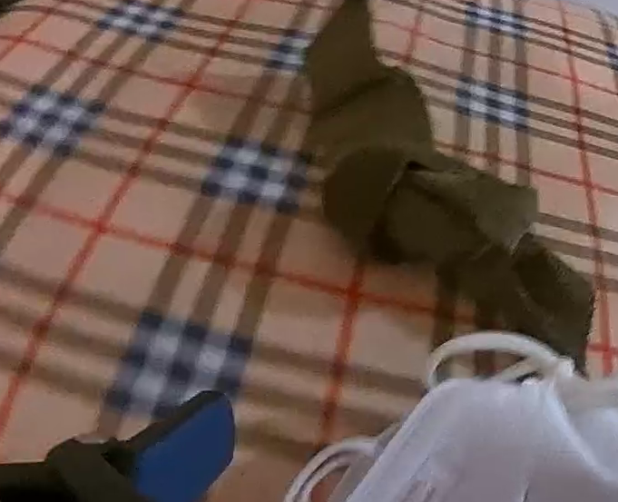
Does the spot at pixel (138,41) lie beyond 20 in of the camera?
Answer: Nope.
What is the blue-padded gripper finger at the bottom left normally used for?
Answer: Gripping and picking up objects
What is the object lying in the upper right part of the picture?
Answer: A knotted olive-green cloth
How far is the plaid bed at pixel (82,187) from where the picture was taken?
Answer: 10.2 in.
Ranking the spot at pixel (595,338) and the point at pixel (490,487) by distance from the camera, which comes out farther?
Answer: The spot at pixel (595,338).
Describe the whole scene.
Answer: A twisted, knotted olive-green cloth lies on a beige plaid fabric surface with red, brown and navy checks. A white item with cord-like loops is at the bottom right. A black gripper finger with a blue pad reaches in from the bottom left.
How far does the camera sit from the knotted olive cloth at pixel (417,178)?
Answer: 8.7 in.
